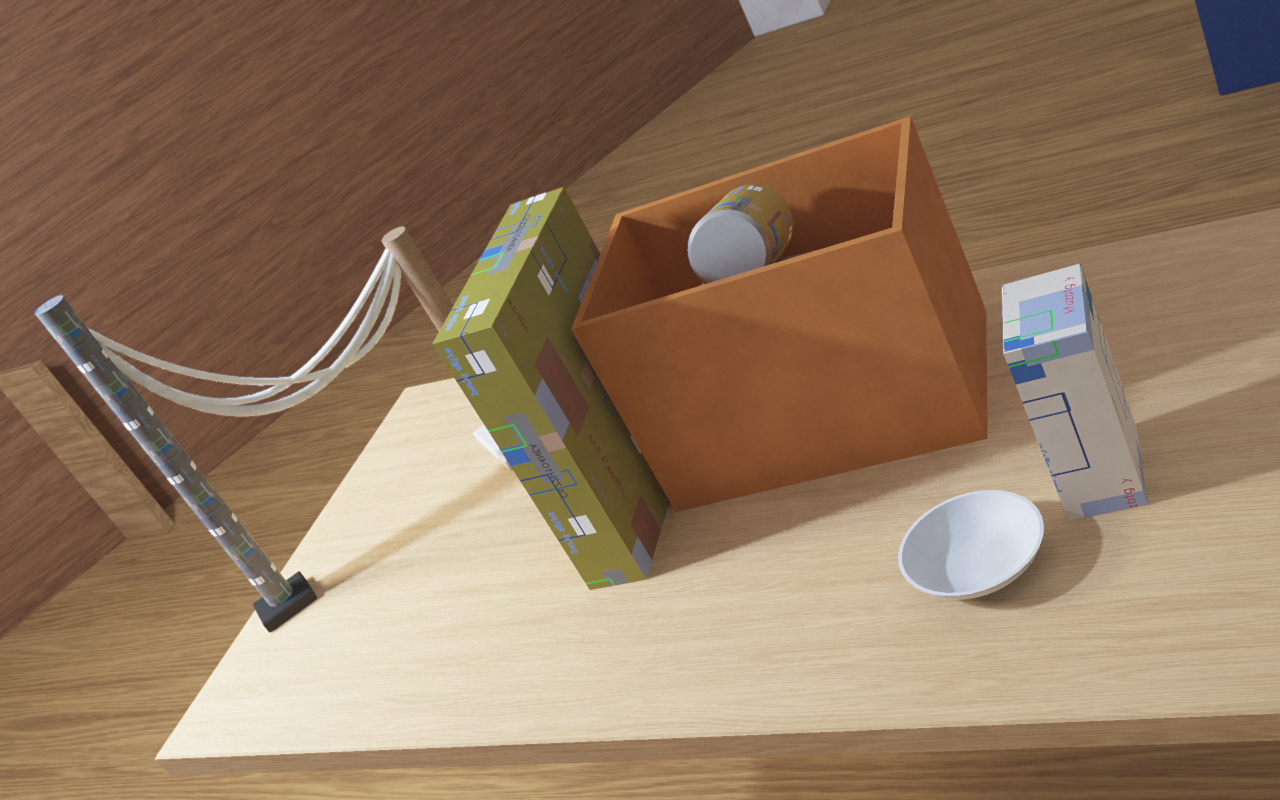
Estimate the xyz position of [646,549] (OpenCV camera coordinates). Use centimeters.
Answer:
(0.6, 13.6, 129.5)

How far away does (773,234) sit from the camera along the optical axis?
1.229 m

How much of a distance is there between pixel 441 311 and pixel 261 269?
2170 mm

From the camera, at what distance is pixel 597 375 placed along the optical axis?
1.263 m

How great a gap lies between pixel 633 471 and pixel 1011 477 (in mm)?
340

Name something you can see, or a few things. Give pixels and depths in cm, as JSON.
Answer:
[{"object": "can", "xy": [740, 233], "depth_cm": 121.4}]

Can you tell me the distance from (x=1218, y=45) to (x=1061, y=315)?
6.597ft

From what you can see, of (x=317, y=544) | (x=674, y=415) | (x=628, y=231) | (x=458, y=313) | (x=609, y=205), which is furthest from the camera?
(x=609, y=205)

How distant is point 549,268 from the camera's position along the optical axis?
4.097ft

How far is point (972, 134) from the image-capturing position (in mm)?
3160

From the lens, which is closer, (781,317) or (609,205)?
(781,317)

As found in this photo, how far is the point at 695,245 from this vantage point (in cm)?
122.9

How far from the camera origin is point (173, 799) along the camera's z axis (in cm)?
251.2

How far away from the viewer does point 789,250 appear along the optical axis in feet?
4.502

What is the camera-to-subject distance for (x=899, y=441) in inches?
49.04

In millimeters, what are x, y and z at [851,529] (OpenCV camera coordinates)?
(180, 110, 1211)

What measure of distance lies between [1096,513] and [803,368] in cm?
27.0

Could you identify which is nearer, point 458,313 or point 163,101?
point 458,313
